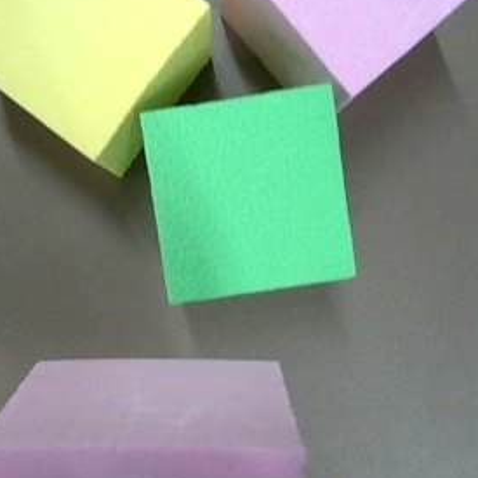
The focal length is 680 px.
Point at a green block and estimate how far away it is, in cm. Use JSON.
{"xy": [245, 171], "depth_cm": 20.8}
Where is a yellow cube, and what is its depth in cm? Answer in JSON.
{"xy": [75, 23], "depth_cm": 20.6}
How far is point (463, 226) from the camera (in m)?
0.27
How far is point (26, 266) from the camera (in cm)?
27.4
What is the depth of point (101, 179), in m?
0.27
